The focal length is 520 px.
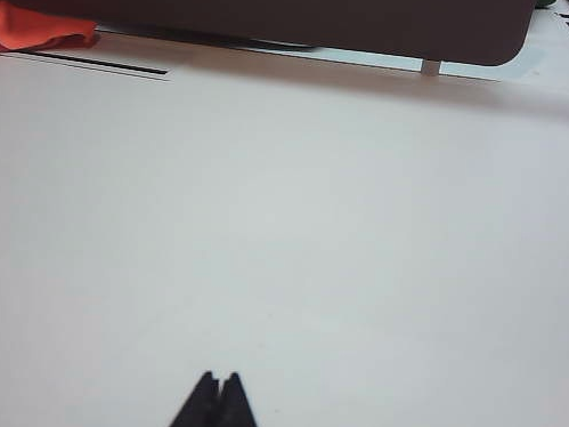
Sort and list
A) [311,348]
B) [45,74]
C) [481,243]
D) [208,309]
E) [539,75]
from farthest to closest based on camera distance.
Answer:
[539,75], [45,74], [481,243], [208,309], [311,348]

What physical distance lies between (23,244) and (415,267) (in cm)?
26.9

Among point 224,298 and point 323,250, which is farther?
point 323,250

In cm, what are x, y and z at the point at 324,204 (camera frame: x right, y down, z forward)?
(3.2, -0.7, 41.4)

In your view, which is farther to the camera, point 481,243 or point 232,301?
point 481,243

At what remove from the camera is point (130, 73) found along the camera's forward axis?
644 millimetres

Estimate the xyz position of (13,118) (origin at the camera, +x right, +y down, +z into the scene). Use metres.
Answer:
(-0.276, -0.097, 0.521)

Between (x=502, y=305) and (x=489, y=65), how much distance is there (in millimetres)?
427

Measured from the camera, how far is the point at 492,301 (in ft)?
1.09

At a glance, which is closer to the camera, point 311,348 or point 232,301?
point 311,348

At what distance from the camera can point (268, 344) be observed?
0.29 meters

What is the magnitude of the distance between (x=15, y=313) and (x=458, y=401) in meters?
0.25

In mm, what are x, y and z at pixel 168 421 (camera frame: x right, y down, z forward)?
(-56, 99, 251)

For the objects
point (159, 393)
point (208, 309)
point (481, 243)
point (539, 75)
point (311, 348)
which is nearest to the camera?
point (159, 393)

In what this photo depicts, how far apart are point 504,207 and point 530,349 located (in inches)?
6.01

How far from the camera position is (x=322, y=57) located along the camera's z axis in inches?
28.73

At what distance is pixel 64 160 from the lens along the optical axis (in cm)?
45.6

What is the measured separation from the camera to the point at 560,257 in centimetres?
37.2

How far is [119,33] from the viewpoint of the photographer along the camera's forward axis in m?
0.79

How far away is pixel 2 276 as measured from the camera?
0.33m

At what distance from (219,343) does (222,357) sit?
0.036 feet

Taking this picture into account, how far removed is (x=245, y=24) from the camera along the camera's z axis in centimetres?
71.1

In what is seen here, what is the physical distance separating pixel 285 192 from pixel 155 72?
32.3cm
